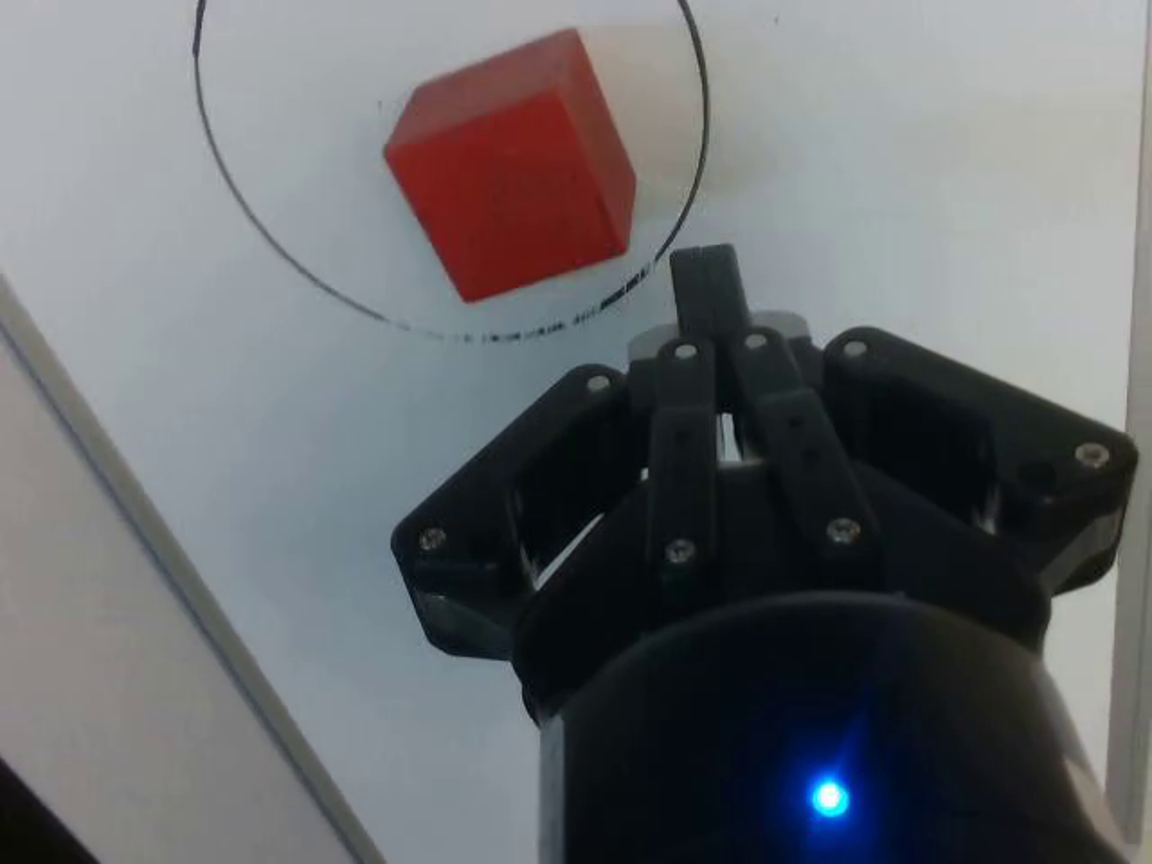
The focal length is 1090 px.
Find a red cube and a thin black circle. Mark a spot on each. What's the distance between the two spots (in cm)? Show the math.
Red cube: at (513, 162), depth ≈ 27.0 cm
Thin black circle: at (285, 252), depth ≈ 35.8 cm
Offset in the image plane ≈ 8.0 cm
Depth offset = 35.8 - 27.0 = 8.8 cm
Total distance = √(offset in the image plane² + depth offset²) = √(8.0² + 8.8²) = 11.9 cm
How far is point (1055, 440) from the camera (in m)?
0.17
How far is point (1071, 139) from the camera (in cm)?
30.9
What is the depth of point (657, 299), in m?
0.35
